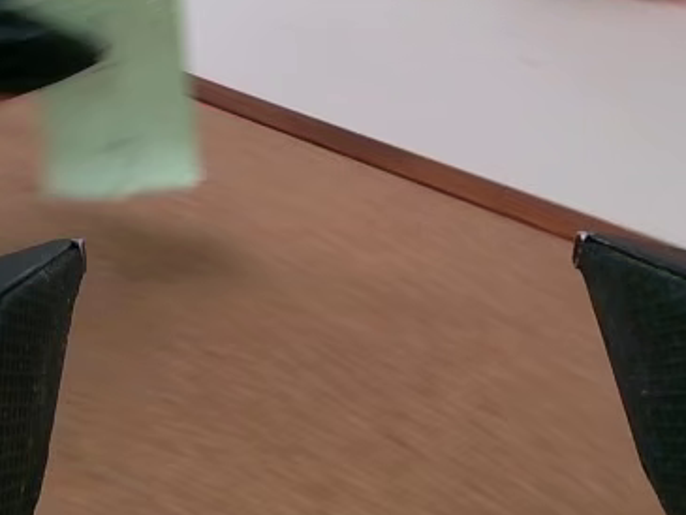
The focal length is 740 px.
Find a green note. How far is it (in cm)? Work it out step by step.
Location: (119, 119)
Edges: (41, 98), (189, 80)
Apparent span = sqrt((189 - 41)^2 + (98 - 80)^2) = 149 px
Physical span: about 5.0 cm
Distance = focal length * physical span / apparent span = 740 * 5.0 / 149 = 24.8 cm
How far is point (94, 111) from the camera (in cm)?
25.4
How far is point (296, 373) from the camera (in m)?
0.238
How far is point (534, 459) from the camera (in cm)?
20.8
